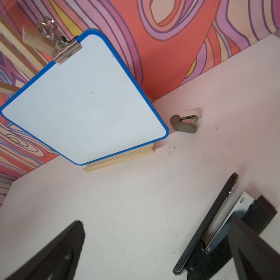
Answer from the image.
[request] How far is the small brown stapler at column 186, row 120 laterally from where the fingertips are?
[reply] right by 5.7 cm
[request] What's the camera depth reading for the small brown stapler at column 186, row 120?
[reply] 37.0 cm
